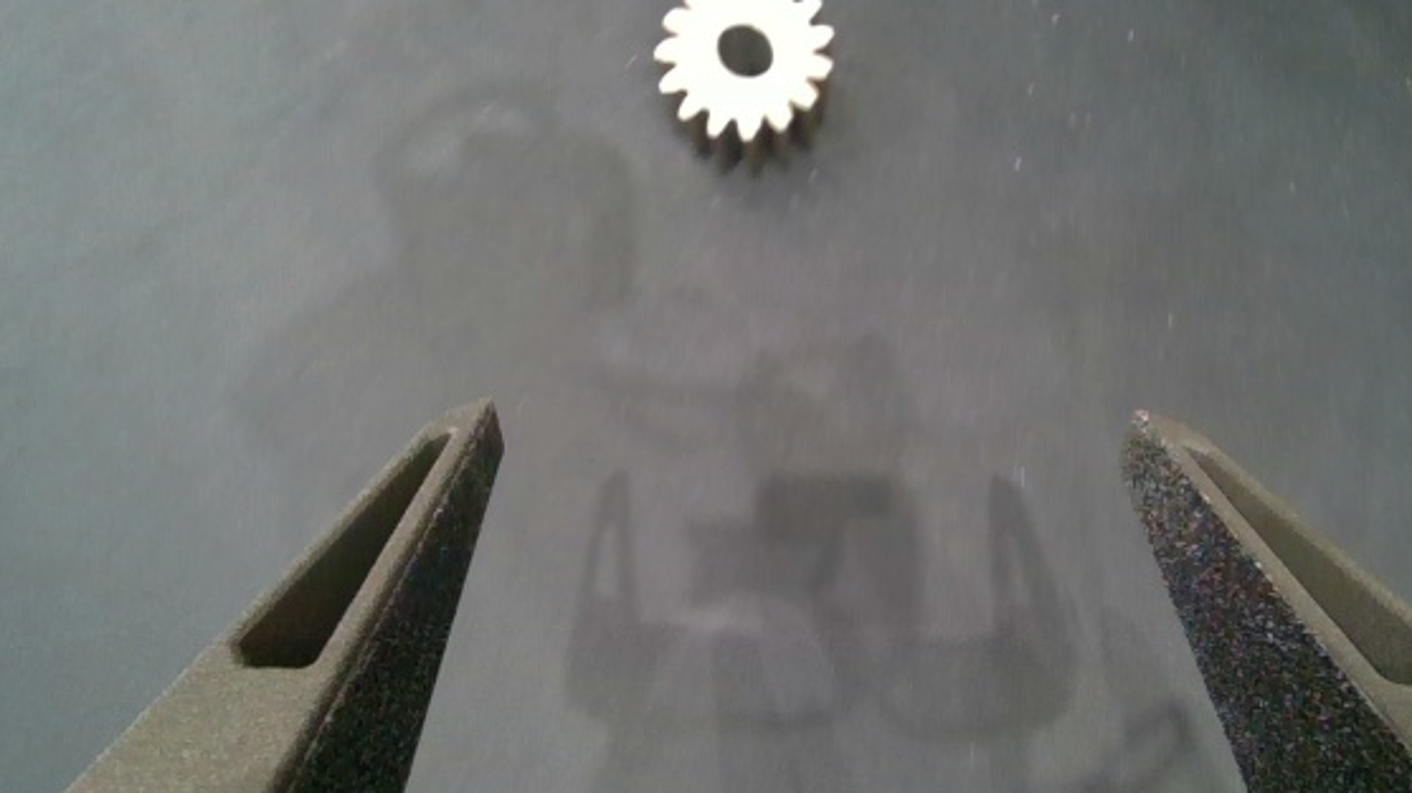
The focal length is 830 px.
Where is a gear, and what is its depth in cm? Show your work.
Pixel: (746, 46)
Opposite edges: (662, 81), (822, 81)
Size in the image = 822 - 662 = 160 px
Actual size ≈ 3.9 cm
Distance = focal length * actual size / size in the image = 830 * 3.9 / 160 = 20.2 cm
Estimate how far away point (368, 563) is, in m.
0.094
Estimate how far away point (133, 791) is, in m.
0.066
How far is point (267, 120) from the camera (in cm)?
22.6
